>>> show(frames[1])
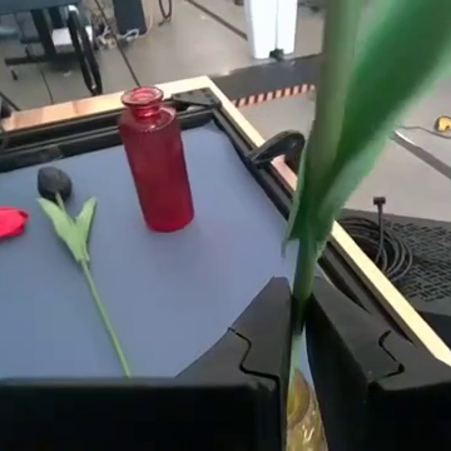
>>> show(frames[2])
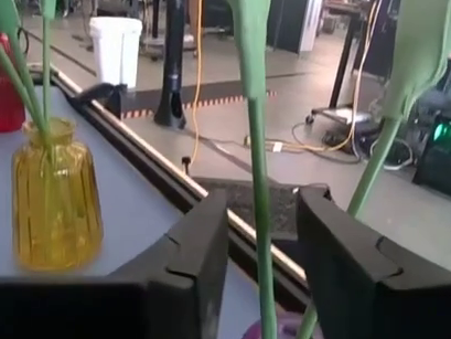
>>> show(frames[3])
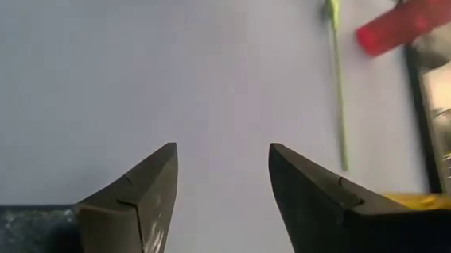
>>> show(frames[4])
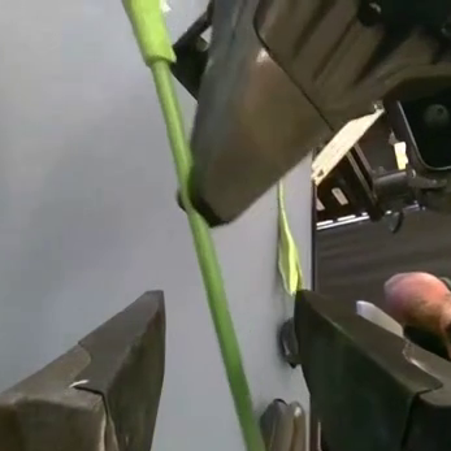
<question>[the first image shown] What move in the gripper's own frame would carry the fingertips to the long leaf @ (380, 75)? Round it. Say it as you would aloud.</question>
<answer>Zero inches to the right; two inches up; one inch back.</answer>
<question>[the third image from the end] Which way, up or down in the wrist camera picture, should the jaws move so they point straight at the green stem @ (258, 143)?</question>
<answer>Up.</answer>
